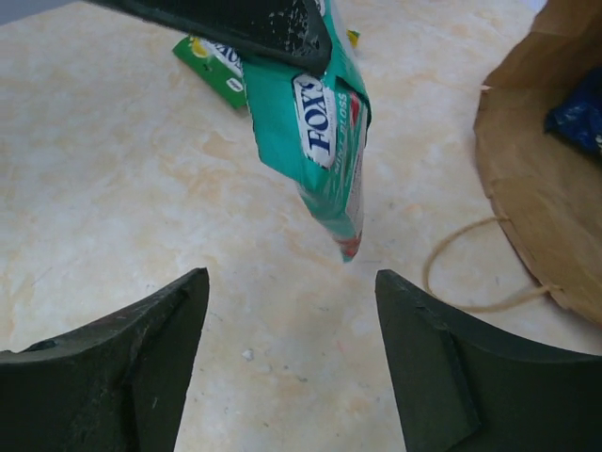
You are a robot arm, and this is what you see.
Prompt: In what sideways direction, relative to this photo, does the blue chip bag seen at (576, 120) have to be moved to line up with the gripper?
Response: left

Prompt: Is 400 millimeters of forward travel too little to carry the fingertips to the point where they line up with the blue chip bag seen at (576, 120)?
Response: No

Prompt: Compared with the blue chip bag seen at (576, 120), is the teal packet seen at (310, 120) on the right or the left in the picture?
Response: left

